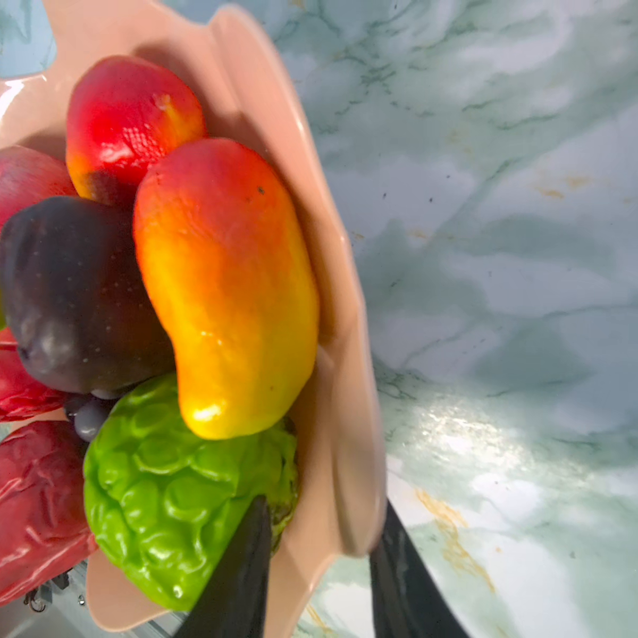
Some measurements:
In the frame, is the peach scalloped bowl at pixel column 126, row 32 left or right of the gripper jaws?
left
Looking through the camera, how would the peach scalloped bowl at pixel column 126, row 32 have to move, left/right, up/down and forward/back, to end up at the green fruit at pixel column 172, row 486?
right: 24 millimetres, down: 137 millimetres, back: 19 millimetres
